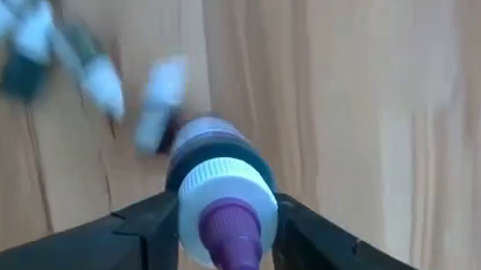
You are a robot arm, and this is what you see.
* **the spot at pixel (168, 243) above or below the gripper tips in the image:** below
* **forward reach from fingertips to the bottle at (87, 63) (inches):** 3.3
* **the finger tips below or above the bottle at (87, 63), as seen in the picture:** below
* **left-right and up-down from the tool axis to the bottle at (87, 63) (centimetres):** left: 6.1 / up: 2.9
